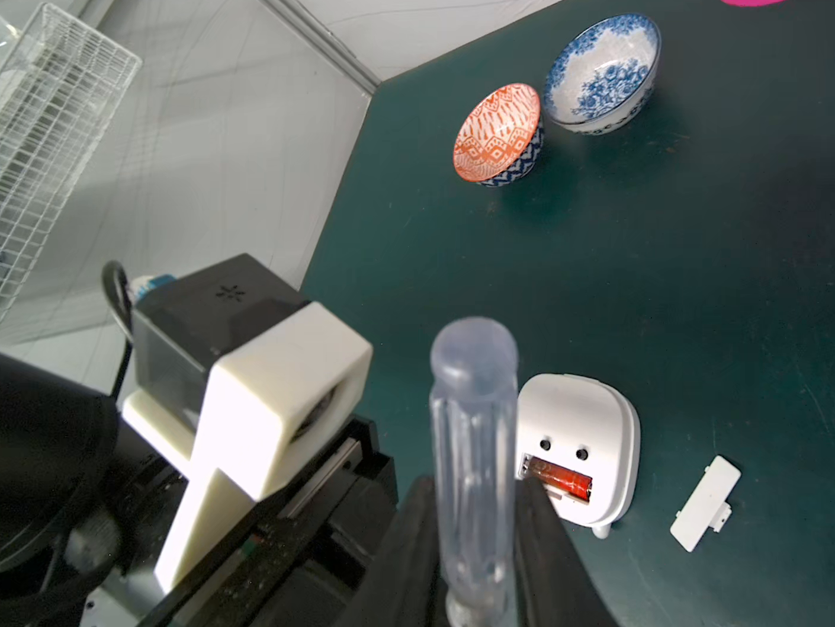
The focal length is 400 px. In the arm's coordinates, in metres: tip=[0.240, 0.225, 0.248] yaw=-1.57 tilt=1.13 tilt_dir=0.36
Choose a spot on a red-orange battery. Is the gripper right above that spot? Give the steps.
Red-orange battery: pixel (560, 477)
Spot straight below the gripper: (693, 526)
Offset right in the image ≈ -0.075 m
Offset up in the image ≈ 0.028 m
Image right, in the arm's axes = (cos(yaw), sin(yaw)) = (cos(-1.57), sin(-1.57)) = (0.001, -1.000)
Image up, in the arm's axes = (-sin(yaw), cos(yaw)) = (1.000, 0.001)
Move = offset right × image right + offset up × image up = -0.075 × (0.001, -1.000) + 0.028 × (1.000, 0.001) = (0.028, 0.075) m
Target = tip + move = (0.240, 0.225) + (0.028, 0.075) = (0.268, 0.300) m
Length of the move = √(0.028² + 0.075²) = 0.080 m
Lined up (within 0.02 m)? 0.080 ≥ 0.02, so no
